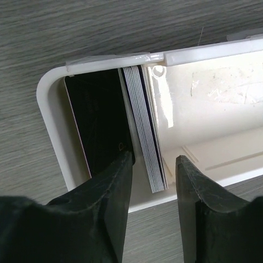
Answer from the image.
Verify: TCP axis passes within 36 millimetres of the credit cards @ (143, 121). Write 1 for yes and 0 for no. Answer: 1
